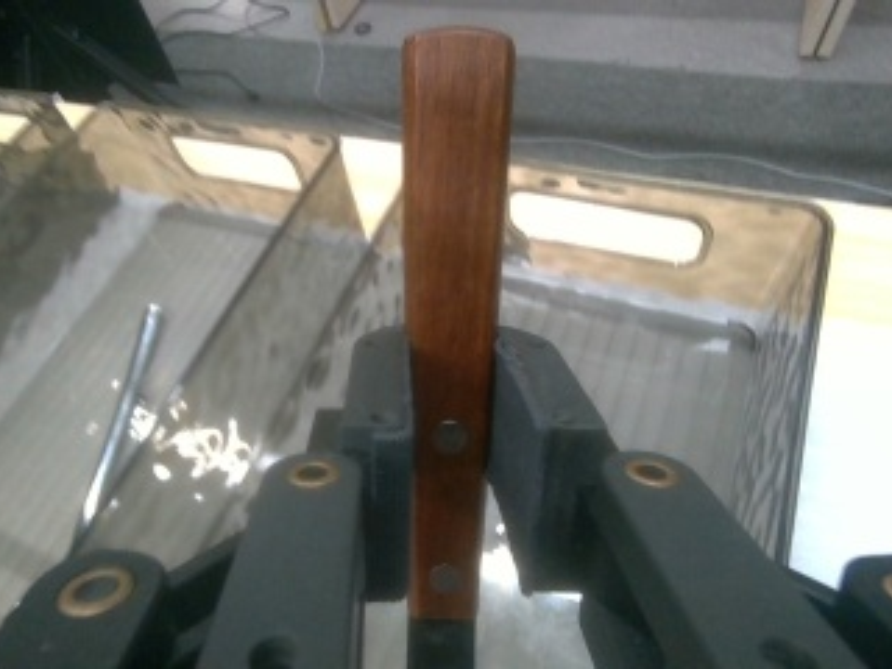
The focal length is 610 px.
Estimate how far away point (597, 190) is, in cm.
24.4
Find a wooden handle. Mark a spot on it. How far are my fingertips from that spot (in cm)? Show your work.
Where the fingertips would meet: pixel (443, 370), depth ≈ 11.2 cm
Wooden handle: pixel (458, 59), depth ≈ 7.7 cm
Forward = object depth - fingertip depth = 7.7 - 11.2 = -3.5 cm
Right of the fingertips ≈ -0.1 cm
Down from the fingertips ≈ -4.2 cm
Straight-line distance = sqrt(forward^2 + right^2 + down^2) = sqrt((-3.5)^2 + (-0.1)^2 + (-4.2)^2) = 5.5 cm
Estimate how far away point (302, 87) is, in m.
1.567
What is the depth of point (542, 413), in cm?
7.2
